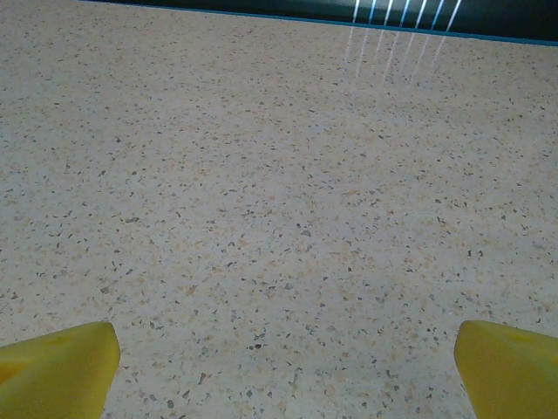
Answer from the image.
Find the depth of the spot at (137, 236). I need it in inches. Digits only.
7.5

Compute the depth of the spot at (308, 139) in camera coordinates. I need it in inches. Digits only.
9.8

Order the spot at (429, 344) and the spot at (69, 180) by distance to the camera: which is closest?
spot at (429, 344)

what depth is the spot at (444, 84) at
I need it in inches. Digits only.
12.0

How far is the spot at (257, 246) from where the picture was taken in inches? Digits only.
7.5

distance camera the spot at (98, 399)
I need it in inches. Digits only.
3.4

